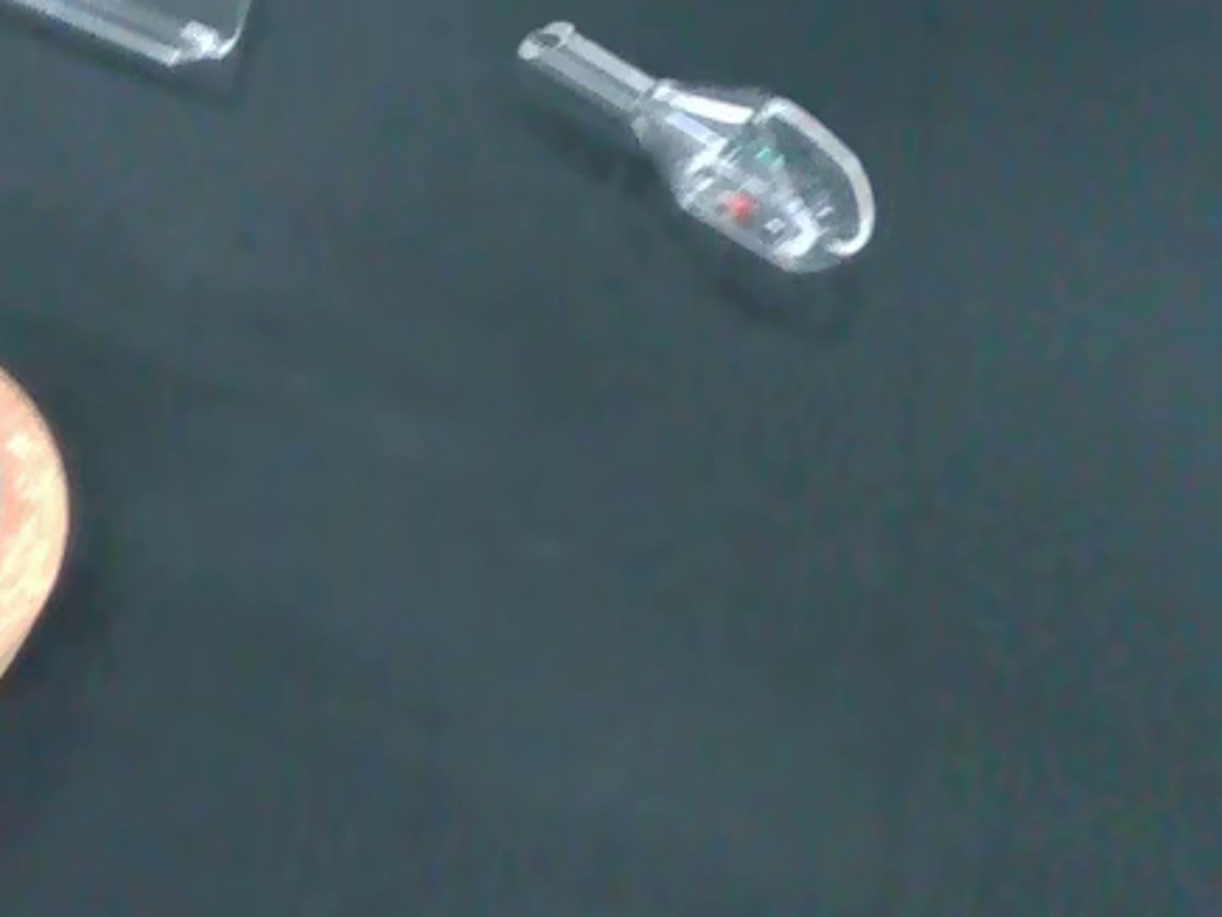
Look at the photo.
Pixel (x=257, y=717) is 0.0 cm above the work surface.
